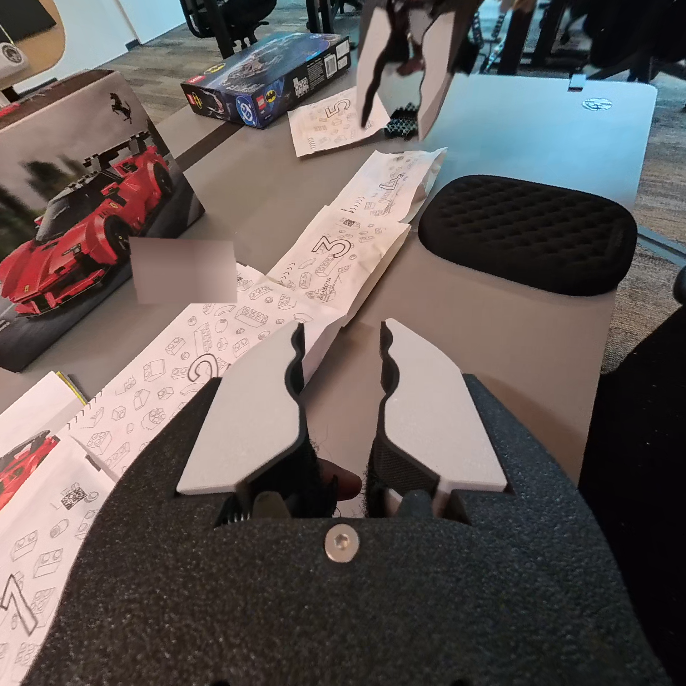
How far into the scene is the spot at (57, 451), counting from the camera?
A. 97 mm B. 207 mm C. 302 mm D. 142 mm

B

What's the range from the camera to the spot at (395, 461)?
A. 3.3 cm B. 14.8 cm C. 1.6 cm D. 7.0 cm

D

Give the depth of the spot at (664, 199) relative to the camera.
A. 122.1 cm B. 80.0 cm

A

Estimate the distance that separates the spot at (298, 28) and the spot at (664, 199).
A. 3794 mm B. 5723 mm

A

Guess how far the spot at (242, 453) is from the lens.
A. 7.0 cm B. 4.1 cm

A

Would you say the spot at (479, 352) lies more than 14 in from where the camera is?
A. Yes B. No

B

